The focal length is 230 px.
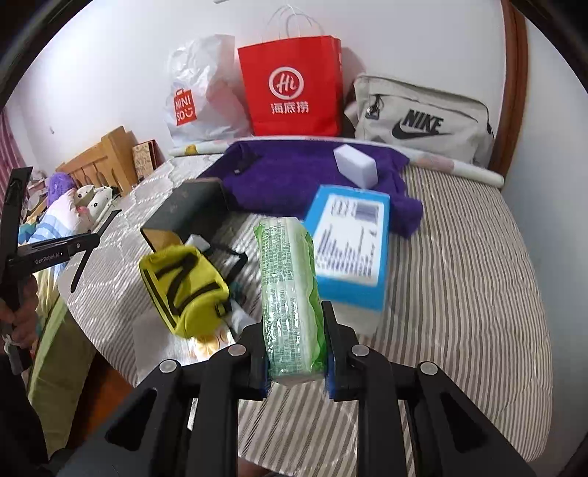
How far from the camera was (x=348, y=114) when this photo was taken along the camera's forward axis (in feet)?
1.51

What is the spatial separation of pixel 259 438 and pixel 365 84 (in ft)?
2.05

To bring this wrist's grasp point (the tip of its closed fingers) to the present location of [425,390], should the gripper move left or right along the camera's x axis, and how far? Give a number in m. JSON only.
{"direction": "right", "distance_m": 0.038}

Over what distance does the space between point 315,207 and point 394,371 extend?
0.20 meters

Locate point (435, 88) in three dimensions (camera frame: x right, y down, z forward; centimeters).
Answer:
(29.8, -35.3, 33.1)

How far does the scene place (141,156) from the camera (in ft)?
2.56

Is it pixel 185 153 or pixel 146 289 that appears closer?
pixel 146 289

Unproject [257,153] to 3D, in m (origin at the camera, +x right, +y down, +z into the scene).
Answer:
(-0.094, -0.218, 0.475)

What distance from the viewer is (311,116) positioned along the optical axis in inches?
18.70

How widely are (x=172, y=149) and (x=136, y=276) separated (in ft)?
1.55

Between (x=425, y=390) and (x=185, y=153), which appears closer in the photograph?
(x=425, y=390)

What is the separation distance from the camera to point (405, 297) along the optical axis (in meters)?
0.23

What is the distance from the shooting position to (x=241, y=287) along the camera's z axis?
0.25 m

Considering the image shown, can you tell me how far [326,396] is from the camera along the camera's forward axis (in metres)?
0.17

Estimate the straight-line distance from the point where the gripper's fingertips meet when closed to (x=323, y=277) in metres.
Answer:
0.06

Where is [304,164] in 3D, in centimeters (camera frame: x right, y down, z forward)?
(1.0, -17.1, 43.0)

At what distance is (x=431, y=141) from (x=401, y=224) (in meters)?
0.27

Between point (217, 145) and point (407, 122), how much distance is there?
45.9 centimetres

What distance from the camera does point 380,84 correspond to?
1.242 ft

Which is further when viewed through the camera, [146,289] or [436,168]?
[436,168]

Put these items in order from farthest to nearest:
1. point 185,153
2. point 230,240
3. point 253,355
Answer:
point 185,153 → point 230,240 → point 253,355

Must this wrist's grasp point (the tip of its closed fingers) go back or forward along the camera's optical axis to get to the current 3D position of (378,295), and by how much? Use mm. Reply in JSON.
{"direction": "forward", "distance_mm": 37}

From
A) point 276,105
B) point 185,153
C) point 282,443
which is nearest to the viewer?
point 282,443

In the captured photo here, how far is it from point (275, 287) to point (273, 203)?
23.7cm

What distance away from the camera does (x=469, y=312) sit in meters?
0.20

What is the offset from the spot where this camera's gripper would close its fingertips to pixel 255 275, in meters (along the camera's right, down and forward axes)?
(-0.052, -0.006, 0.135)

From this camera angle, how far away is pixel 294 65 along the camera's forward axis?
15.11 inches
